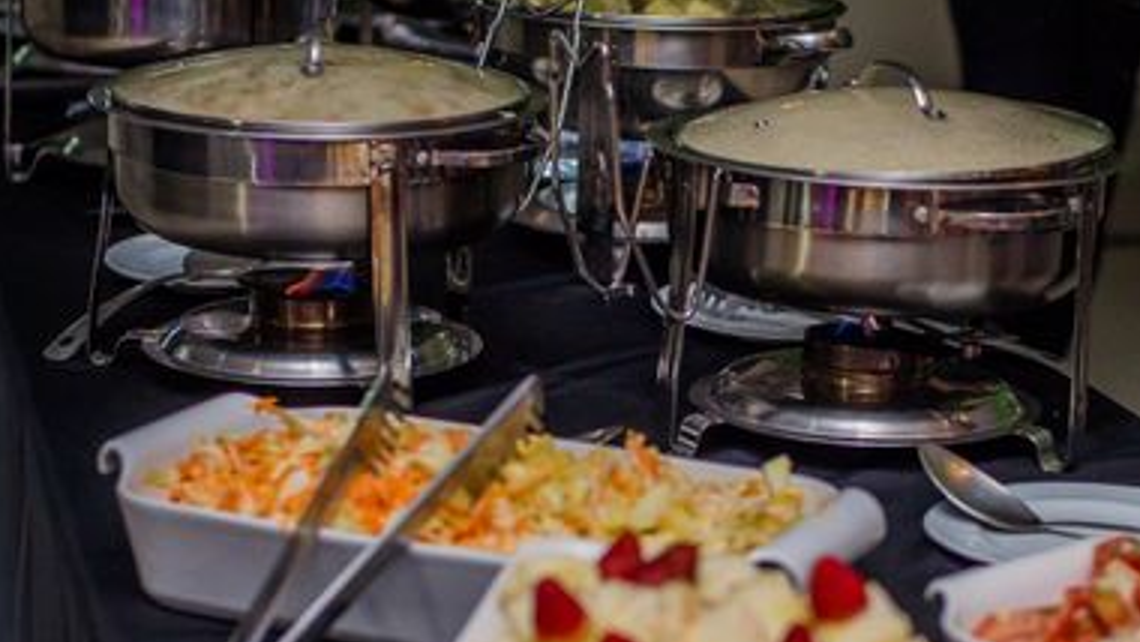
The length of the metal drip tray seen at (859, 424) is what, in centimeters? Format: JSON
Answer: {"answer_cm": 22}
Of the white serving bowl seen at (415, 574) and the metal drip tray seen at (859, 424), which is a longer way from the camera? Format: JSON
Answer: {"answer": "metal drip tray"}
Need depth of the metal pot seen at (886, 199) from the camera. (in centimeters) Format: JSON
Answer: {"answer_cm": 253}
